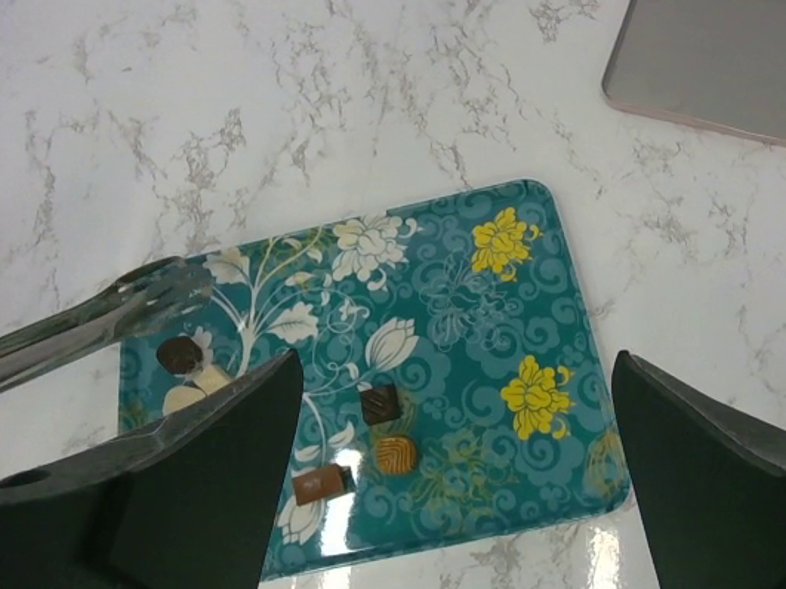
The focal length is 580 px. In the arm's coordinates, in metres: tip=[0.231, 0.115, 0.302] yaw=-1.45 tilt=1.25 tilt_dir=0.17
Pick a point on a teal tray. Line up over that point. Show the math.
Teal tray: at (444, 298)
Where the gripper would land: (516, 463)
Offset right in the picture ≈ -0.052 m
Offset up in the picture ≈ 0.128 m
Picture right, in the arm's axes = (cos(yaw), sin(yaw)) = (cos(-1.45), sin(-1.45)) = (0.121, -0.993)
Picture up, in the arm's axes = (-sin(yaw), cos(yaw)) = (0.993, 0.121)
Move = offset right × picture right + offset up × picture up = -0.052 × (0.121, -0.993) + 0.128 × (0.993, 0.121) = (0.121, 0.067) m
Target = tip + move = (0.231, 0.115) + (0.121, 0.067) = (0.352, 0.182) m
Length of the move = √(0.121² + 0.067²) = 0.138 m
Already lined up (within 0.02 m)? 0.138 ≥ 0.02, so no
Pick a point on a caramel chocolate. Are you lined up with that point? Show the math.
Caramel chocolate: at (323, 483)
Where the gripper would land: (516, 463)
Offset right in the picture ≈ -0.138 m
Offset up in the picture ≈ -0.013 m
Picture right, in the arm's axes = (cos(yaw), sin(yaw)) = (cos(-1.45), sin(-1.45)) = (0.121, -0.993)
Picture up, in the arm's axes = (-sin(yaw), cos(yaw)) = (0.993, 0.121)
Move = offset right × picture right + offset up × picture up = -0.138 × (0.121, -0.993) + (-0.013) × (0.993, 0.121) = (-0.030, 0.135) m
Target = tip + move = (0.231, 0.115) + (-0.030, 0.135) = (0.201, 0.250) m
Length of the move = √((-0.030)² + 0.135²) = 0.138 m
Lined up (within 0.02 m)? 0.138 ≥ 0.02, so no
